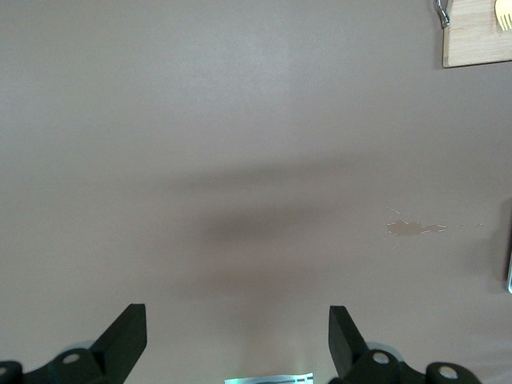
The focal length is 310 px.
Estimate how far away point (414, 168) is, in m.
0.549
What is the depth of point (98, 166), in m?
0.540
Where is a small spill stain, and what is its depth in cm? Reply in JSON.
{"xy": [401, 228], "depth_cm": 58.2}
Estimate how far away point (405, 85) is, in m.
0.508
